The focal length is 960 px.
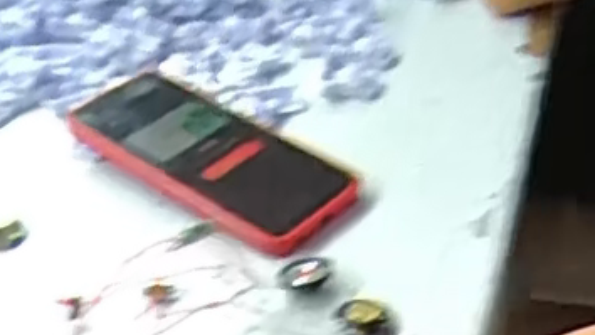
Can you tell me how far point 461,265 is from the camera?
1.583 feet

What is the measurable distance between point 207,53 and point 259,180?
17.0cm

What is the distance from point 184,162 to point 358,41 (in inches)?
7.33

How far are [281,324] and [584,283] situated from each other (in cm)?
60.3

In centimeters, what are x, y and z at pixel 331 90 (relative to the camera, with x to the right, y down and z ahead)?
(2.1, -4.8, 60.3)

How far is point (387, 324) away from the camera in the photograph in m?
0.434

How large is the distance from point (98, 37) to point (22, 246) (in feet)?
0.639

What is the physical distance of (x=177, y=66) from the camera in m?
0.629

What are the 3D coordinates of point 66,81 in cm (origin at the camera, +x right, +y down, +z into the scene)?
(-15.0, -5.6, 61.6)

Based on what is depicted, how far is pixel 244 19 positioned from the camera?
0.676 m

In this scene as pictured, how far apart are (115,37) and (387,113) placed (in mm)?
189

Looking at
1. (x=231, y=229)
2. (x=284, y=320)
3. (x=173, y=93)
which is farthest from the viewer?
(x=173, y=93)

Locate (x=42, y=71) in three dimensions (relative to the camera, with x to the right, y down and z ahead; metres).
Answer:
(-0.165, -0.062, 0.612)

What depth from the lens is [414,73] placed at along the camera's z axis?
621mm

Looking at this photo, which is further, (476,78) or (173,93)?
(476,78)

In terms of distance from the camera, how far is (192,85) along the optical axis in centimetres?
60.0

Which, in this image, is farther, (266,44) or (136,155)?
(266,44)

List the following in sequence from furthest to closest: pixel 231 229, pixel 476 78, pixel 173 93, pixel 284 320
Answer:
pixel 476 78, pixel 173 93, pixel 231 229, pixel 284 320

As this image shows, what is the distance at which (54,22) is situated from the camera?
2.153ft

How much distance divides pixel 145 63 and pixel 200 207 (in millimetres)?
177

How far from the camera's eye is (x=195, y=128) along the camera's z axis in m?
0.545

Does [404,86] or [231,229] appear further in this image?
[404,86]

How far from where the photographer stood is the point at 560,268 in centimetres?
94.4
